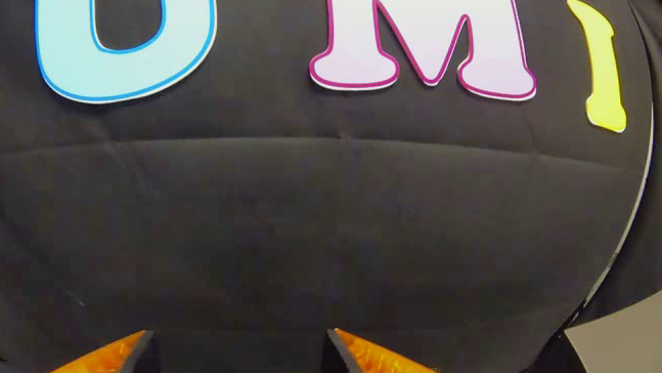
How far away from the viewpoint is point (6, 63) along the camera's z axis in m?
0.300

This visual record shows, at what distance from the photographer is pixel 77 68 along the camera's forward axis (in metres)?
0.336

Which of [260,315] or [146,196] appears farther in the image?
[260,315]

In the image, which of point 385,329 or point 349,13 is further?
point 385,329

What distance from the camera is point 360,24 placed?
0.386m

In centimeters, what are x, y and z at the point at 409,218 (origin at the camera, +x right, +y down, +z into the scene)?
(11.8, 5.1, 48.4)

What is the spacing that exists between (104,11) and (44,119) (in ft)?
0.670

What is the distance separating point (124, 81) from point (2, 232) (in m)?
0.418

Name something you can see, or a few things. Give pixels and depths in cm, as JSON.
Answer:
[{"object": "black cloth wall", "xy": [245, 229], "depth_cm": 45.3}]

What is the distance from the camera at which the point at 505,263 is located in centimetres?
54.4

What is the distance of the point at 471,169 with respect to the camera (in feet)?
1.550

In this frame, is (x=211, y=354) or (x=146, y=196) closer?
(x=146, y=196)

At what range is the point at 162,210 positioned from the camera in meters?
0.425

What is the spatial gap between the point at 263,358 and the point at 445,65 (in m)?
0.638

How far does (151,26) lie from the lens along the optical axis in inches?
13.42

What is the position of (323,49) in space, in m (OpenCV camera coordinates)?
(0.001, -0.196, 0.391)

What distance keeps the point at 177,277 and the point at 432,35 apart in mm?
555

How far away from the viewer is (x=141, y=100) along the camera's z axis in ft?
1.221
